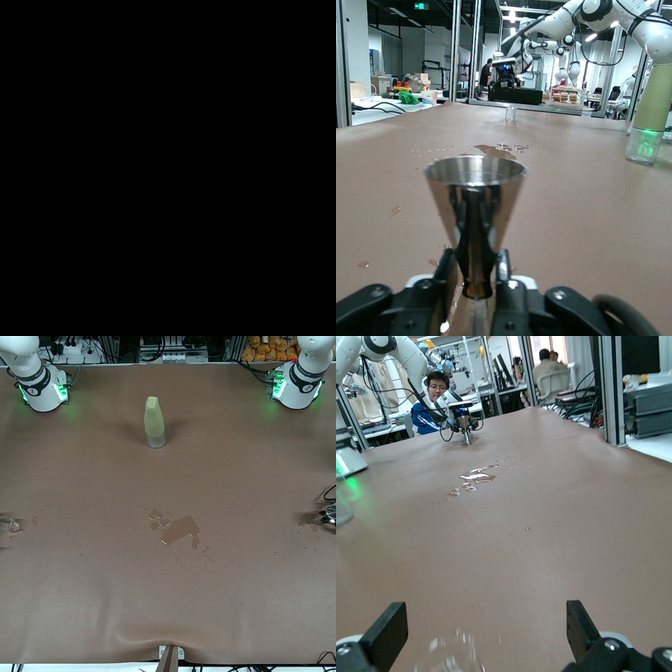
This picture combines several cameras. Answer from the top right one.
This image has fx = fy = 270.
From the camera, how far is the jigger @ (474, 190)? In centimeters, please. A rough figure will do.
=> 10 centimeters
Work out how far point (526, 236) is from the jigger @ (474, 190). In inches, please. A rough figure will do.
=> 8 inches
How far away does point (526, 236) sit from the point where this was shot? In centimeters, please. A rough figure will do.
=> 30 centimeters
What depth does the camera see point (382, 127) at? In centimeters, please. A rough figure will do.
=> 79 centimeters
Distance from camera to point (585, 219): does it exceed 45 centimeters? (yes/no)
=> No
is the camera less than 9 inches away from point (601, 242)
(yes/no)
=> No
